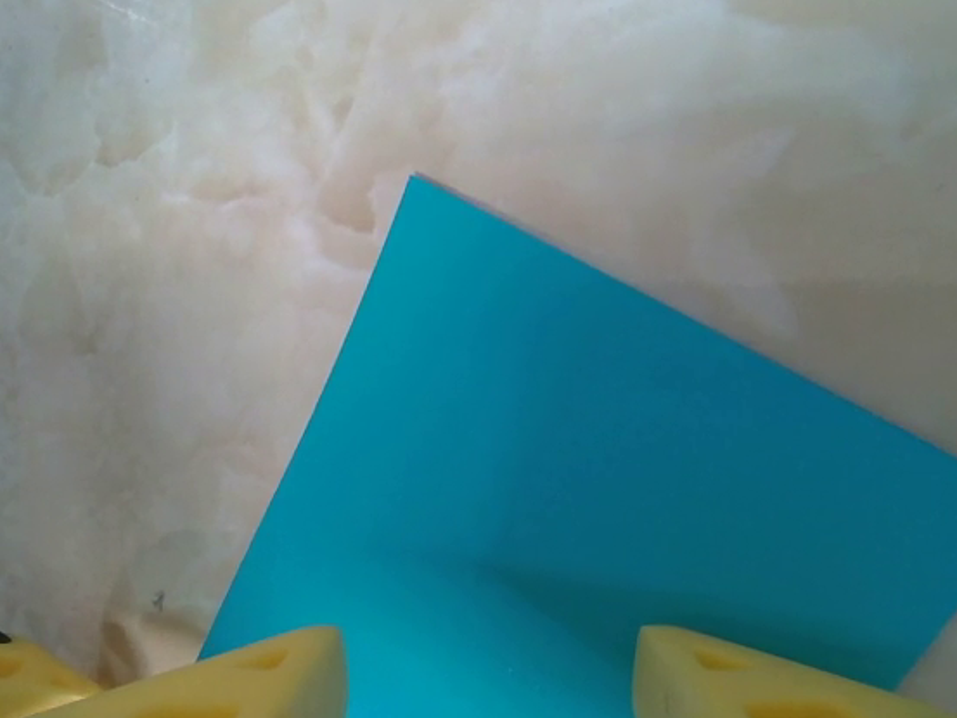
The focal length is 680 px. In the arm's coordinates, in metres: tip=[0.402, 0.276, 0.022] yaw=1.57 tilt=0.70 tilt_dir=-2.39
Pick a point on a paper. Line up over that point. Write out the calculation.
Paper: pixel (627, 448)
Where the gripper would land: (531, 635)
Offset right in the image ≈ 0.016 m
Offset up in the image ≈ 0.029 m
Image right, in the arm's axes = (cos(yaw), sin(yaw)) = (cos(1.57), sin(1.57)) = (0.001, 1.000)
Image up, in the arm's axes = (-sin(yaw), cos(yaw)) = (-1.000, 0.001)
Move = offset right * image right + offset up * image up = 0.016 * (0.001, 1.000) + 0.029 * (-1.000, 0.001) = (-0.029, 0.016) m
New position = tip + move = (0.402, 0.276) + (-0.029, 0.016) = (0.373, 0.292) m
Length of the move = sqrt((-0.029)^2 + 0.016^2) = 0.033 m
Lined up before moving (within 0.02 m)? 0.033 >= 0.02, so no
